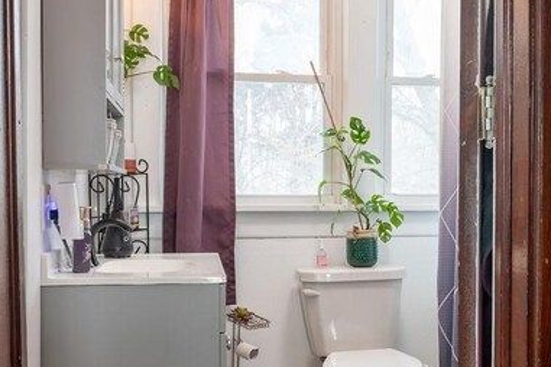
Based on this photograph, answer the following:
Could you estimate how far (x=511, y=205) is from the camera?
800 millimetres

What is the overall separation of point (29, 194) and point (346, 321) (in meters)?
1.31

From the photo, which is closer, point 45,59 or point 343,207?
point 45,59

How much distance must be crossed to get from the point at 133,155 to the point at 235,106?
0.49 meters

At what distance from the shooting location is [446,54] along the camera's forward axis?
215 cm

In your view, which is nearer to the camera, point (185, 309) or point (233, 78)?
point (185, 309)

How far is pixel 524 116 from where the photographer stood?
2.54ft

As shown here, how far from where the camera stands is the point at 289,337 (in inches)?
102

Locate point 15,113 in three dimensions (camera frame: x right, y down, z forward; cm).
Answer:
(-38, -10, 93)

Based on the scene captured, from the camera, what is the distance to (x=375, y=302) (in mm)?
2358

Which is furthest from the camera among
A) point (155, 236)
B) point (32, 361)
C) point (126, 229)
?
point (155, 236)

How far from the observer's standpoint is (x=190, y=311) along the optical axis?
1644mm

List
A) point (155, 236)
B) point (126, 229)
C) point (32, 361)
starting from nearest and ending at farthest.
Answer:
1. point (32, 361)
2. point (126, 229)
3. point (155, 236)

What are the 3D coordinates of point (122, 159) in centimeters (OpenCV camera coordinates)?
(-58, -9, 235)

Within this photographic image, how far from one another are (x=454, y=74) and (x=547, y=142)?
142 centimetres

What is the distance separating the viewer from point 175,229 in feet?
8.24

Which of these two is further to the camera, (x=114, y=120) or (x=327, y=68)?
(x=327, y=68)

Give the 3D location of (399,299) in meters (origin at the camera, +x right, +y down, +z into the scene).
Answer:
(0.53, 0.50, 2.49)

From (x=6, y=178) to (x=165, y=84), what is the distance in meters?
1.63

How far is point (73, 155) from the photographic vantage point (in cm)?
168

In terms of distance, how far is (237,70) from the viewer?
2689 millimetres

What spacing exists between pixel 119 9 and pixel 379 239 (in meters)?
1.36

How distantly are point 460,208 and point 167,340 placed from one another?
37.1 inches
